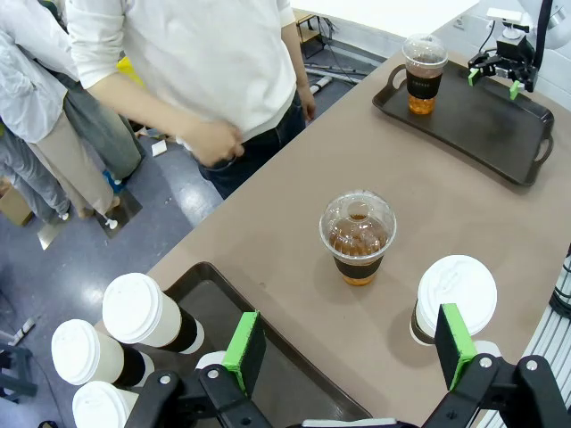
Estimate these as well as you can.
| viewer distance to point (x=91, y=374) | 320 mm |
| range to point (x=74, y=267) | 1776 mm |
| point (x=330, y=233) camera depth | 376 mm |
| point (x=239, y=237) camera distance | 578 mm |
| point (x=459, y=331) observed depth | 104 mm |
| measured depth of point (x=74, y=336) | 342 mm |
